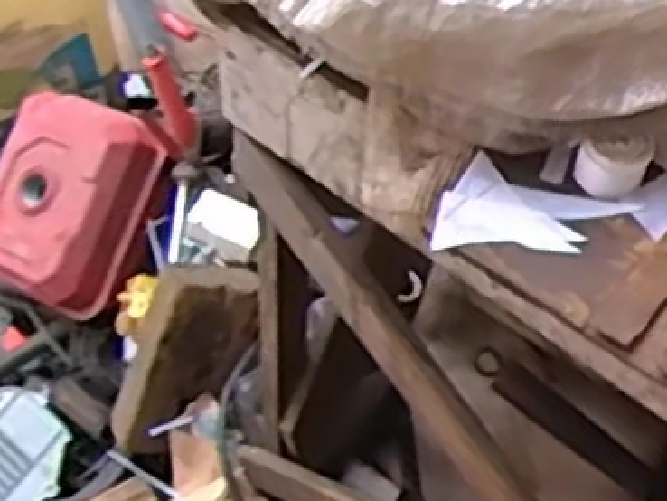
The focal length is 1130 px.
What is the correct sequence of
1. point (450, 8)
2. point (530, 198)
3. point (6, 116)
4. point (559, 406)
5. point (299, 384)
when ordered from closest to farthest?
1. point (450, 8)
2. point (530, 198)
3. point (559, 406)
4. point (299, 384)
5. point (6, 116)

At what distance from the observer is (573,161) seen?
1.891 ft

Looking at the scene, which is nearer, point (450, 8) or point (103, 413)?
point (450, 8)

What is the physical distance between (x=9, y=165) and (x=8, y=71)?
18.5 cm

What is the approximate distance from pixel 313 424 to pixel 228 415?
128 millimetres

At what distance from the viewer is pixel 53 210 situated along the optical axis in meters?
1.279

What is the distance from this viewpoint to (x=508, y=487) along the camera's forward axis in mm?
777

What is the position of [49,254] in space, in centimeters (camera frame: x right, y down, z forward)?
(-30.9, 0.4, 126.6)

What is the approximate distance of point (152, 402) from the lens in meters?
1.217

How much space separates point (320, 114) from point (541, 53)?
0.199 metres

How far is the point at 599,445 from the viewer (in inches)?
37.01

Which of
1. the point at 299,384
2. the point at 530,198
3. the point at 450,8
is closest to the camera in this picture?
the point at 450,8

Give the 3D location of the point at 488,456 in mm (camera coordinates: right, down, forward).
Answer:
(107, 142, 772)

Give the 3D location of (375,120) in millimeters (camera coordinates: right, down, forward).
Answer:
(23, -72, 624)

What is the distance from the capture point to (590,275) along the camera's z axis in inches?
21.09

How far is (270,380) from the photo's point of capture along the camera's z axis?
103.8cm

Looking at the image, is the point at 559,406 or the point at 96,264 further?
the point at 96,264

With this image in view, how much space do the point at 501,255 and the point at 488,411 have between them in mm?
515

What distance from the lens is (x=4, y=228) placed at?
1.295 metres

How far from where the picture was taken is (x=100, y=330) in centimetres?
130.5

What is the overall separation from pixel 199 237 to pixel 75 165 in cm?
16.6

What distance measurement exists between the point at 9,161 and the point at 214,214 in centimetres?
24.4

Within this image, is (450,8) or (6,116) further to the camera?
(6,116)
